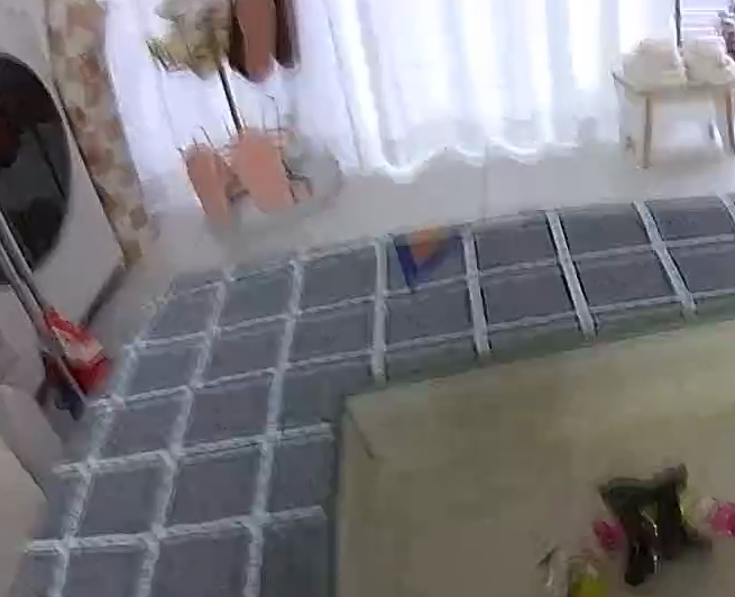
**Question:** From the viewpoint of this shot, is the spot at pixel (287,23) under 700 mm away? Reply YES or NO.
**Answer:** NO

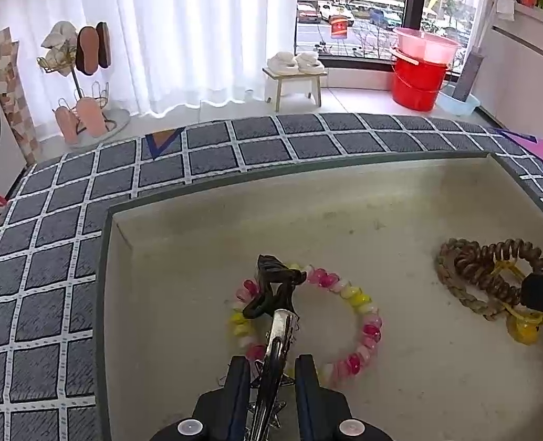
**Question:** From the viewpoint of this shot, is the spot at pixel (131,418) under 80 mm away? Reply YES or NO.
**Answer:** NO

